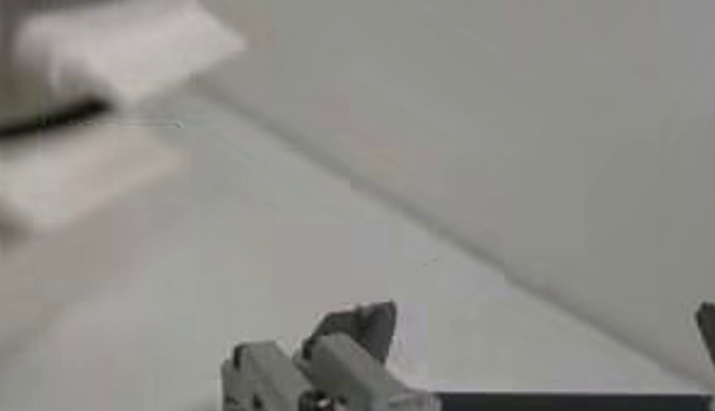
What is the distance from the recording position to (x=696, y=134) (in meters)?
0.526

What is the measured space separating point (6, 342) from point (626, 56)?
40.0cm

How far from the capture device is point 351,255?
0.555m

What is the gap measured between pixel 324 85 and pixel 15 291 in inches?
11.31

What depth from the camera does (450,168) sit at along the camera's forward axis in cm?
63.7

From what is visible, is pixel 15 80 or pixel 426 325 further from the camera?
pixel 426 325

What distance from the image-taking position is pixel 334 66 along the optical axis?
0.635m

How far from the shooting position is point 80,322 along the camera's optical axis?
44.4 cm

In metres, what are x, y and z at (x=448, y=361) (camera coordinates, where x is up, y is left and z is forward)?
(-0.098, -0.059, 0.511)

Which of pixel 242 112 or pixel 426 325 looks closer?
pixel 426 325

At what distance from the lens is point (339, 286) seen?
20.70 inches

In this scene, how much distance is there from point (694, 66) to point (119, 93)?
37.3 cm

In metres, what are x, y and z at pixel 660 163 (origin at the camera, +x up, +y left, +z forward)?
(0.030, -0.220, 0.550)

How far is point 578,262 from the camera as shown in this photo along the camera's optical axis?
61.6cm

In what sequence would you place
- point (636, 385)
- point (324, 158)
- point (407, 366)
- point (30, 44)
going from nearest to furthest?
1. point (30, 44)
2. point (407, 366)
3. point (636, 385)
4. point (324, 158)

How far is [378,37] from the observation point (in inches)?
23.85

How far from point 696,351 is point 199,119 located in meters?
0.416

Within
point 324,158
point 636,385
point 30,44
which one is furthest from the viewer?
point 324,158

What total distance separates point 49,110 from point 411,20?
1.022ft

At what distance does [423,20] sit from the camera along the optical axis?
0.585m

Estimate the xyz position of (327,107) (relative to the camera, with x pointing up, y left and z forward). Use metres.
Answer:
(0.080, 0.023, 0.658)

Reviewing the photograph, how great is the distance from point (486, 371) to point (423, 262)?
0.310ft
